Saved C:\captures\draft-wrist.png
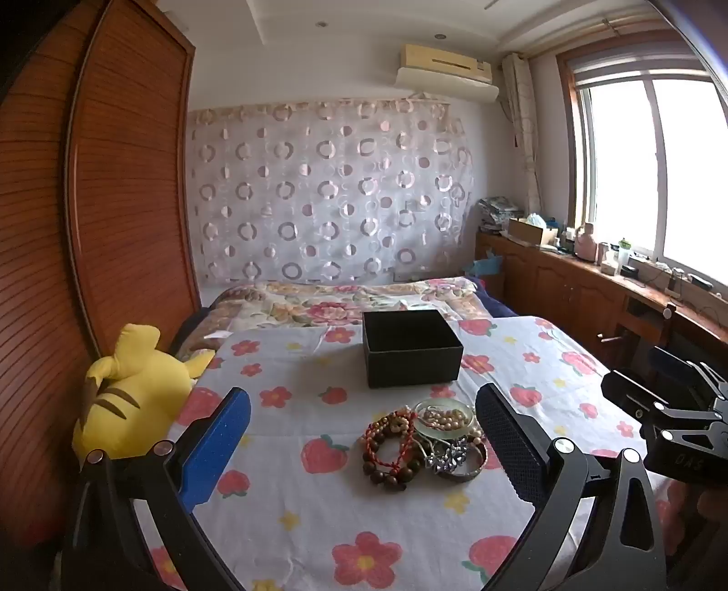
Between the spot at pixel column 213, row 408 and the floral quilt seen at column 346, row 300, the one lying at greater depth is the floral quilt seen at column 346, row 300.
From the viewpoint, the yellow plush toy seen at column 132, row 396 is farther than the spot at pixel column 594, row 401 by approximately 5.4 inches.
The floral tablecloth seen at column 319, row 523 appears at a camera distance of 7.3 inches.
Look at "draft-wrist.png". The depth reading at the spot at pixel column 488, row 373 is 15.2 inches.
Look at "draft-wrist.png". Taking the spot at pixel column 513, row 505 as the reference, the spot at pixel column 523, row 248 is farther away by 59.2 inches.
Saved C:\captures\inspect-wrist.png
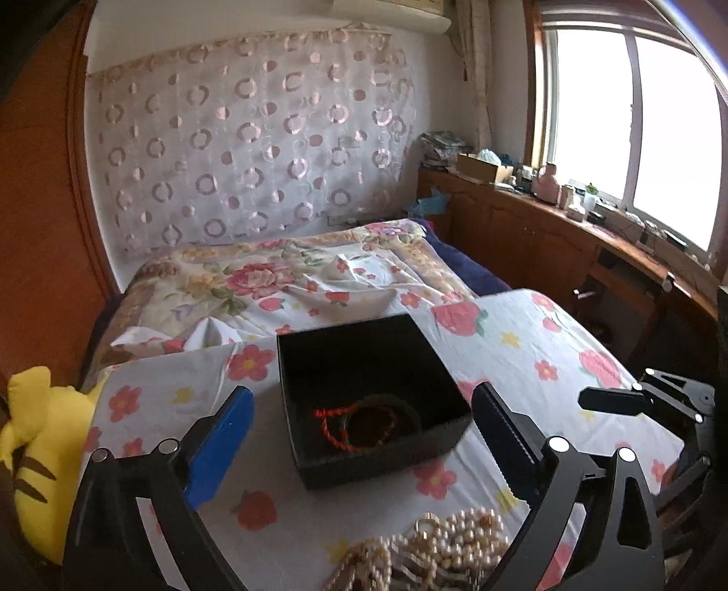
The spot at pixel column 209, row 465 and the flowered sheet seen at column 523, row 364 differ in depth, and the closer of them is the spot at pixel column 209, row 465.
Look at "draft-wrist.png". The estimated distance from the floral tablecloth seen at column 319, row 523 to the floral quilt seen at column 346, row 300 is 48.2 inches.
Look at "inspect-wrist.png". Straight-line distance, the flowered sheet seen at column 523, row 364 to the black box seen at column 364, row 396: 7.6 inches.
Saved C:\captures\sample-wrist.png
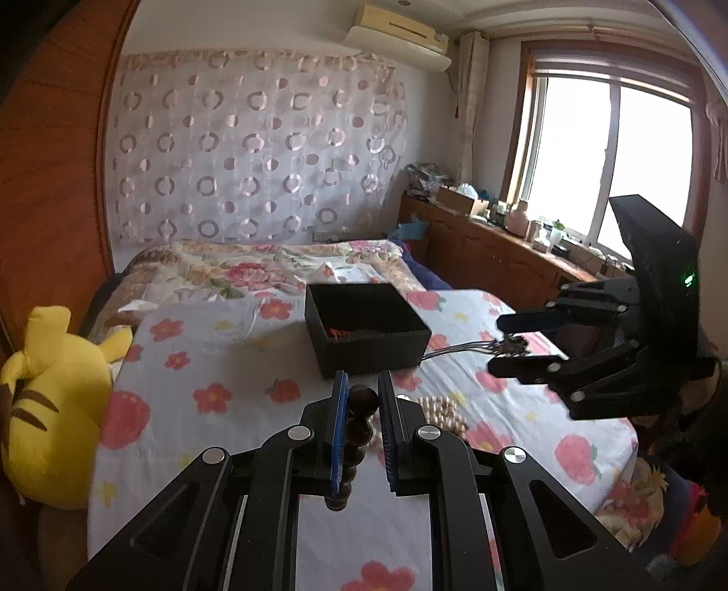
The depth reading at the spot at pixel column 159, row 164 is 53.1 inches.
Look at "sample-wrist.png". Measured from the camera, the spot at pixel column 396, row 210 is 91.4 inches away.
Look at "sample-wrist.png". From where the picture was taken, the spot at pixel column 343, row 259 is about 53.7 inches away.
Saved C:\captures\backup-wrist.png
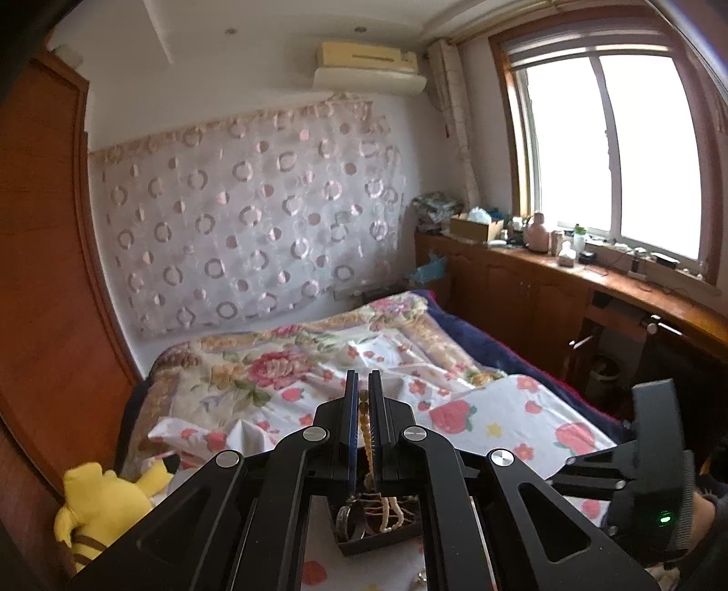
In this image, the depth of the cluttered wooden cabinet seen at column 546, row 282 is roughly 48.5 inches.
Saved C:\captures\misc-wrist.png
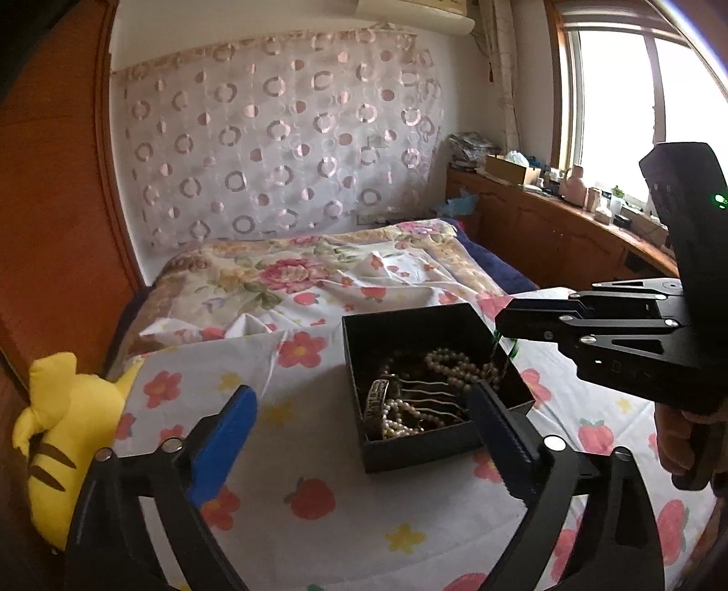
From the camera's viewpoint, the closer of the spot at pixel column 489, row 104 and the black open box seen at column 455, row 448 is the black open box seen at column 455, row 448.
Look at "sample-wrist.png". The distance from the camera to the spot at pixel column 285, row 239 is 82.0 inches.
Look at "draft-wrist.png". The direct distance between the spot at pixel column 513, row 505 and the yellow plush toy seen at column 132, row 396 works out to 26.9 inches.
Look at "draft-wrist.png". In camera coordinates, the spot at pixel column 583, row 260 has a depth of 53.8 inches.
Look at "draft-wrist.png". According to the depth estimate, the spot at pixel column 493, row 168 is 80.9 inches from the camera.
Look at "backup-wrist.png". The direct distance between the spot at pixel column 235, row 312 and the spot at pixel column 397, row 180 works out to 63.0 inches.
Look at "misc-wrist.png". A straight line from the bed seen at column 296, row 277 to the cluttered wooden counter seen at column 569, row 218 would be 52.7 inches long.
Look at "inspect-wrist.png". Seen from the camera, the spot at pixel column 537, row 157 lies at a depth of 57.1 inches.
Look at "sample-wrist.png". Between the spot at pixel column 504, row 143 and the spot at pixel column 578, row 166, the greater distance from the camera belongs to the spot at pixel column 504, row 143.
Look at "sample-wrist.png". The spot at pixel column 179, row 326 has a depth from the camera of 13.2 inches.
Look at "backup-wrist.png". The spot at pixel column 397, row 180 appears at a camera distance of 80.1 inches.
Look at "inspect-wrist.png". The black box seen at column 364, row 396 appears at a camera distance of 9.9 inches.
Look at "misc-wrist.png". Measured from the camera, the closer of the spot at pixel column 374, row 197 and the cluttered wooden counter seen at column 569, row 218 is the cluttered wooden counter seen at column 569, row 218.
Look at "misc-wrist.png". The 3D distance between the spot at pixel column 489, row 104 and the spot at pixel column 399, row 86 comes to 30.1 inches.
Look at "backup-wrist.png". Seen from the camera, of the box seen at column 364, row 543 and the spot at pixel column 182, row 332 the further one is the spot at pixel column 182, row 332.
